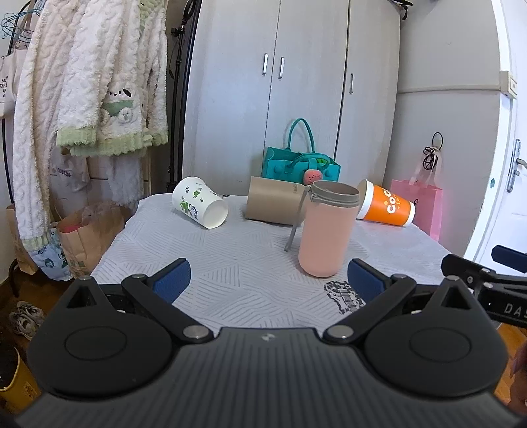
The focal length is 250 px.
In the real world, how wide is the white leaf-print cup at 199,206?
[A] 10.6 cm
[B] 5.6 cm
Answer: B
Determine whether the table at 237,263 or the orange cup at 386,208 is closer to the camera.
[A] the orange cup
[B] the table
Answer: B
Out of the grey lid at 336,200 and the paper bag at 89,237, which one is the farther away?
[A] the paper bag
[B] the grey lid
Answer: A
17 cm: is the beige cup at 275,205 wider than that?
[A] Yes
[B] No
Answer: B
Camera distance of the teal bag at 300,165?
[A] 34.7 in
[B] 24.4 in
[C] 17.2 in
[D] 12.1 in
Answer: A
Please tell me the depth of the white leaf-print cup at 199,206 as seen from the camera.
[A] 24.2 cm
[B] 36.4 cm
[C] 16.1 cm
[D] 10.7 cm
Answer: B
